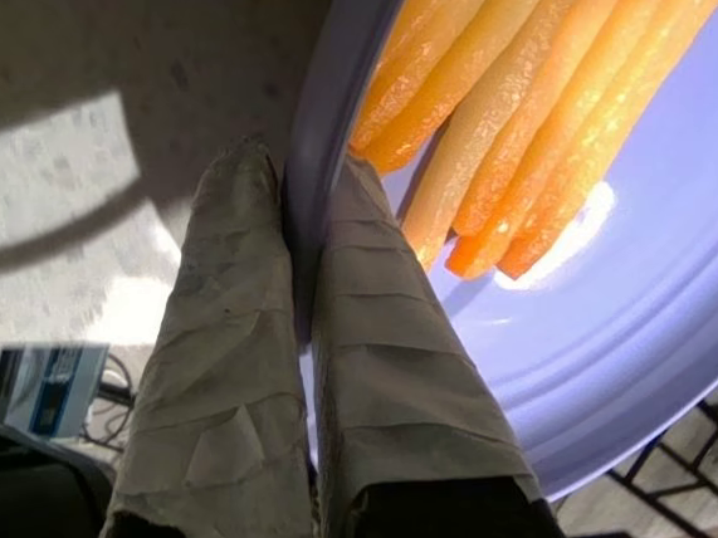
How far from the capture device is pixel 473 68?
149 mm

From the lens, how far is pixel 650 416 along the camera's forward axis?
250 millimetres

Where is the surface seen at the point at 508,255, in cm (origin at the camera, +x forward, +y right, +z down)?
(19.4, 3.2, -0.3)

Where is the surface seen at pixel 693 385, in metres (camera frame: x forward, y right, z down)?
(0.253, 0.091, 0.032)

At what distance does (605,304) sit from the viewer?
0.794 ft

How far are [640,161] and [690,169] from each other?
0.021 metres

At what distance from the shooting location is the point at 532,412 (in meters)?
0.239

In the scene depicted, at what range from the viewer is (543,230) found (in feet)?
0.628

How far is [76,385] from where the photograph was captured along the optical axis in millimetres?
873

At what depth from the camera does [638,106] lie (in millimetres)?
185

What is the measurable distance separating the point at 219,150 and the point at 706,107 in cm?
13.8

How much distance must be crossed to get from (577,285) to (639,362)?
0.119ft

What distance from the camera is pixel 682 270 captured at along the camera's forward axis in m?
0.250

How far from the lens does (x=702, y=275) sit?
0.254m

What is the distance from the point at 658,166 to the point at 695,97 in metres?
0.019

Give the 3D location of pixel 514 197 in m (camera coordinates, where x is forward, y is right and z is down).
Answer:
(0.179, 0.031, -0.015)
